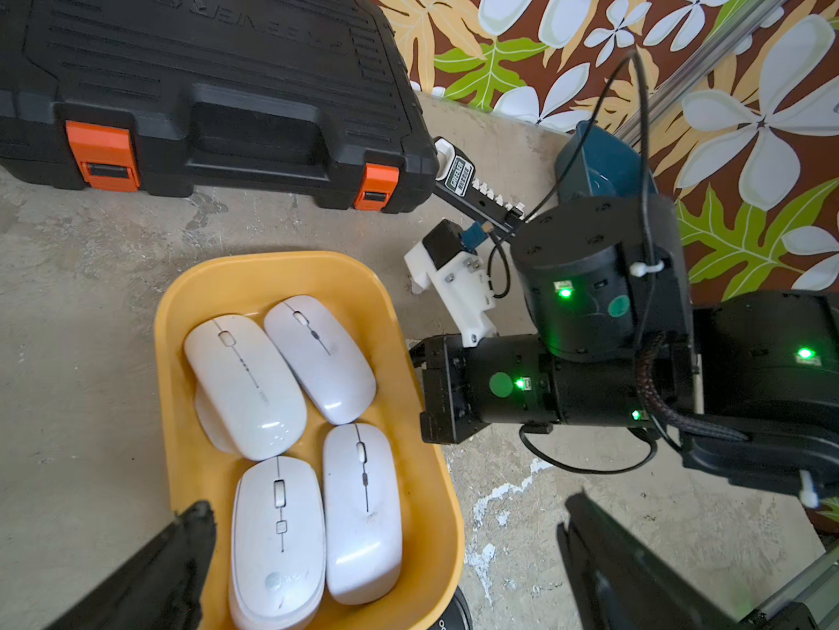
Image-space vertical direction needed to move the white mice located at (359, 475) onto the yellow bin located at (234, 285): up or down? up
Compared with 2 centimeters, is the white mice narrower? no
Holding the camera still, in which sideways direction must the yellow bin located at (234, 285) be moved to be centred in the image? right
